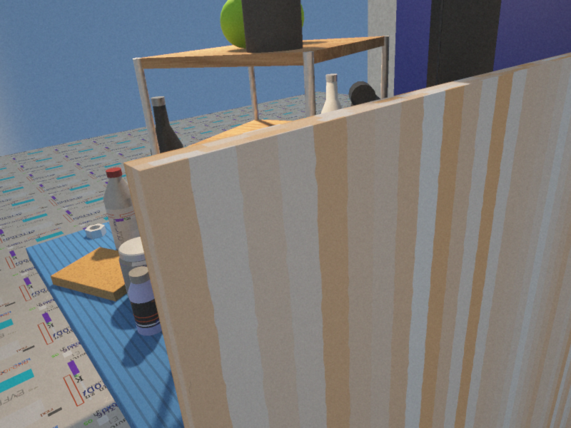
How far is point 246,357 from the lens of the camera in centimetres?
27.1

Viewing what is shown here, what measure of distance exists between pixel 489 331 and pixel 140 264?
53.2 cm

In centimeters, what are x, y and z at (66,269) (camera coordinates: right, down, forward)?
(-43.2, 11.0, 85.0)

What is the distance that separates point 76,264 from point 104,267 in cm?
6.7

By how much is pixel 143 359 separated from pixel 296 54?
0.476 meters

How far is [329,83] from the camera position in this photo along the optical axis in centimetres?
113.5

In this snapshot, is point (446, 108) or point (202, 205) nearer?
point (202, 205)

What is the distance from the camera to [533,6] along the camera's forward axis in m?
1.253

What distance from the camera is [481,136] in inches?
15.22

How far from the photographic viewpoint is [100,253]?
904 mm

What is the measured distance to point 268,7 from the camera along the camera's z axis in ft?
1.484

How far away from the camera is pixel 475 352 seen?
0.527 meters

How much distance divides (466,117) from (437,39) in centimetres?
7.5

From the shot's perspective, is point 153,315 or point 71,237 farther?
point 71,237

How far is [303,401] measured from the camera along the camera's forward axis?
1.061 ft

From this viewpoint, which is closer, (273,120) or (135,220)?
(273,120)

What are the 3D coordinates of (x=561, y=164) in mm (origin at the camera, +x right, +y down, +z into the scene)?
(344, -62, 538)
